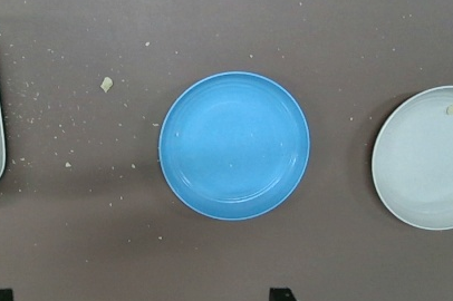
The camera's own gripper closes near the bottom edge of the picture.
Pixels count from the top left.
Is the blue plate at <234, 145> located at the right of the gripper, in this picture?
yes

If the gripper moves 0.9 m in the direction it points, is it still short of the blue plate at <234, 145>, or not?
no

